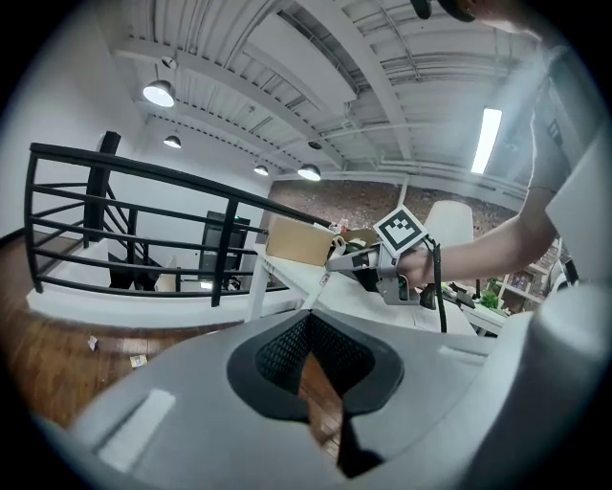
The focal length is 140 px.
Q1. Checking: how far is the point at (x=212, y=293) from my camera right now (cm)?
A1. approx. 93 cm

Q2. Please report the distance between the lens and the point at (x=269, y=151). Report lengths in cm.
A2. approx. 410 cm

Q3. Estimate depth: the point at (x=411, y=301). Report lengths in cm.
A3. approx. 20 cm

